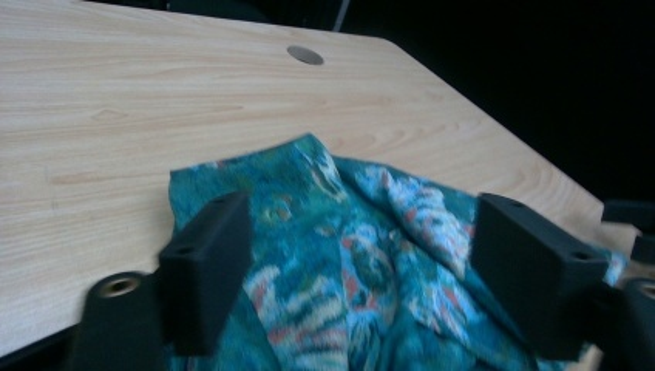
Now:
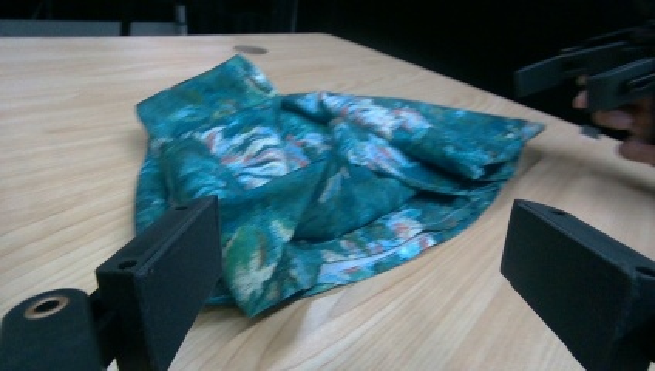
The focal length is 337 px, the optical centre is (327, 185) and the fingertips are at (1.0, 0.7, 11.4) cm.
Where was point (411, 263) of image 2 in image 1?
out of view
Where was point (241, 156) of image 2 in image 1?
[295, 333]
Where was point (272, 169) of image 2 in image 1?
[332, 366]
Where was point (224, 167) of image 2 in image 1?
[272, 350]
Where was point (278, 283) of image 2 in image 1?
out of view
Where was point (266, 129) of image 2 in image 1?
[330, 283]
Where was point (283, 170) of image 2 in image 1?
[345, 369]
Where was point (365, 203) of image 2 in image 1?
out of view
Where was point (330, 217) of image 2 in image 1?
out of view
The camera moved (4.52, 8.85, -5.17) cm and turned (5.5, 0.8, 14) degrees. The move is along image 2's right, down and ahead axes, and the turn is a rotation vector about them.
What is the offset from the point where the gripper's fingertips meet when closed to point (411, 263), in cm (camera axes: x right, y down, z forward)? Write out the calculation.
In image 1: out of view, so can't triangulate
Estimated depth ≈ 18.3 cm
Right of the camera = (x − centre x) × depth / focal length = (411 − 327) × 18.3 / 337 = 4.6 cm
Down from the camera = (y − centre y) × depth / focal length = (263 − 185) × 18.3 / 337 = 4.2 cm
From the fingertips = (right, down, depth) − fingertips = (4.6, 4.2, 18.3) − (1.0, 0.7, 11.4) = (3.6, 3.5, 6.9) cm
Would closing now pinch that exact spot? no
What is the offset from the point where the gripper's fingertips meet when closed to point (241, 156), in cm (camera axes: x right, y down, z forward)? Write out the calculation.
In image 1: (295, 333)
Lens distortion: small
With the camera's turn undone = (295, 333) rotated by (-5.5, -0.8, -14) degrees = (331, 377)
Parallax in y = 377 − 156 = 221 px
Pixels from centre = 377 − 185 = 192 px
Depth = (focal length × move down − pixels from centre × move ahead) / parallax = (337 × 8.85 − 192 × (-5.17)) / 221 = (2982.45 − (-992.64)) / 221 = 3975.09 / 221 = 18.0 cm
Right of the camera = (x − centre x) × depth / focal length = (241 − 327) × 18.0 / 337 = -4.6 cm
Down from the camera = (y − centre y) × depth / focal length = (156 − 185) × 18.0 / 337 = -1.5 cm
From the fingertips = (right, down, depth) − fingertips = (-4.6, -1.5, 18.0) − (1.0, 0.7, 11.4) = (-5.6, -2.2, 6.6) cm
Would closing now pinch that exact spot? no
